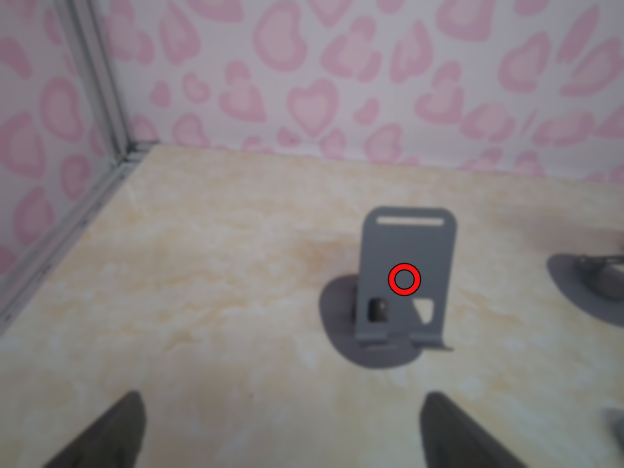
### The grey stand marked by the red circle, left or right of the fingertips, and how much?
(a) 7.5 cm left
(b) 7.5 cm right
(b)

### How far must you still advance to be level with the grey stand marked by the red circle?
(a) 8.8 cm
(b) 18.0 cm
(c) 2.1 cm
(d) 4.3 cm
(a)

